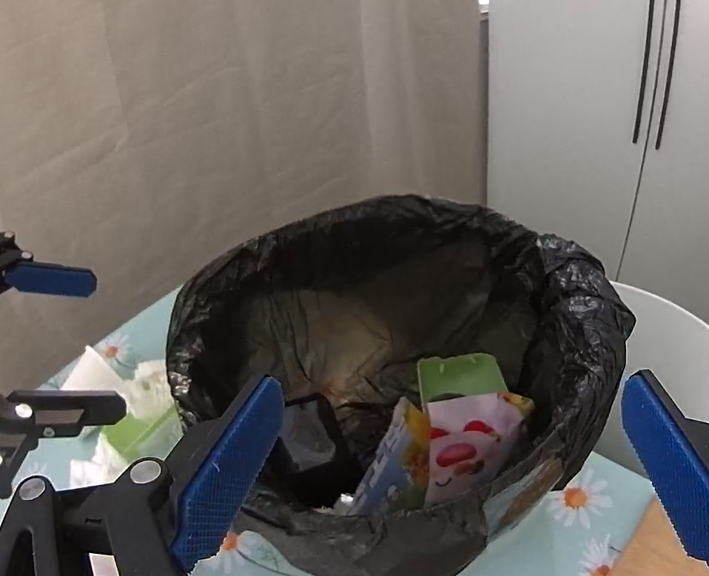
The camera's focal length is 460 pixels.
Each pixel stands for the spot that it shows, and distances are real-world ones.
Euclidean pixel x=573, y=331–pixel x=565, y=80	1068 millimeters
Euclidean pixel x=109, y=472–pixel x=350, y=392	242 millimeters
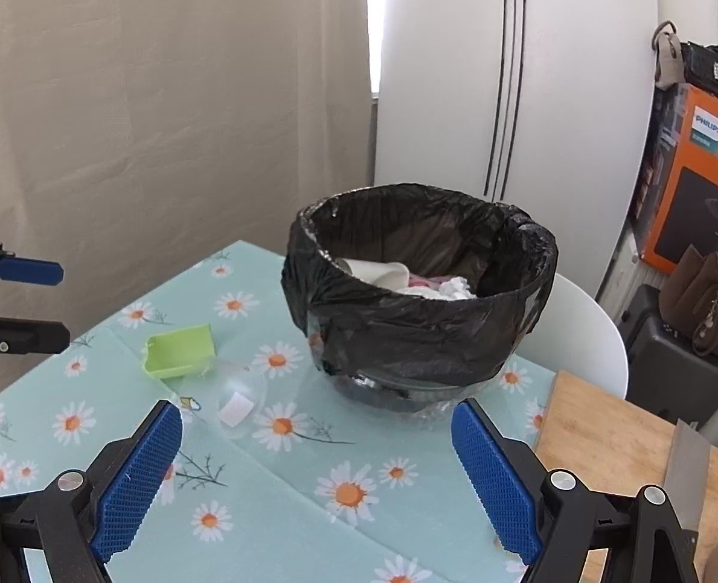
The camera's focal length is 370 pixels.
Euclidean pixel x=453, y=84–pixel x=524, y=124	278 millimeters
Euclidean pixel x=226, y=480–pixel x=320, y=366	147 millimeters
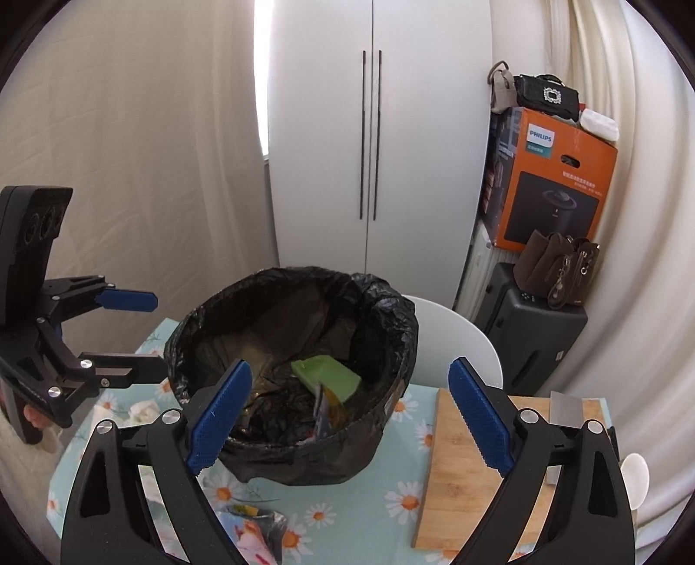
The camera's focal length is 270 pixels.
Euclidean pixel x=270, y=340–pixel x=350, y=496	253 millimeters
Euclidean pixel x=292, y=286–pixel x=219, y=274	785 millimeters
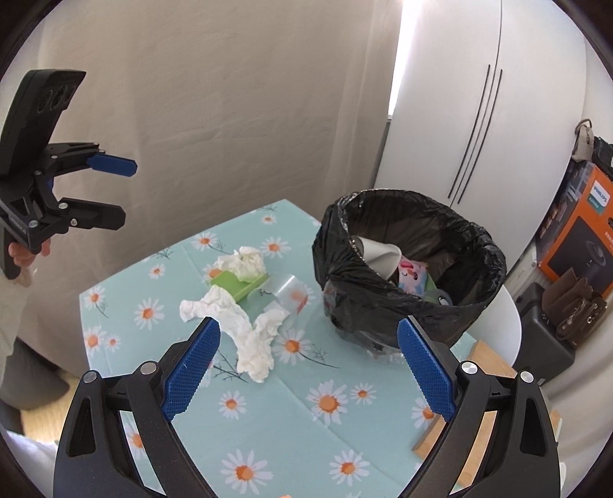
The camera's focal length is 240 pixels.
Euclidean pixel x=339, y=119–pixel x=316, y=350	905 millimeters
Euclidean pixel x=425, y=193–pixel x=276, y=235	1033 millimeters
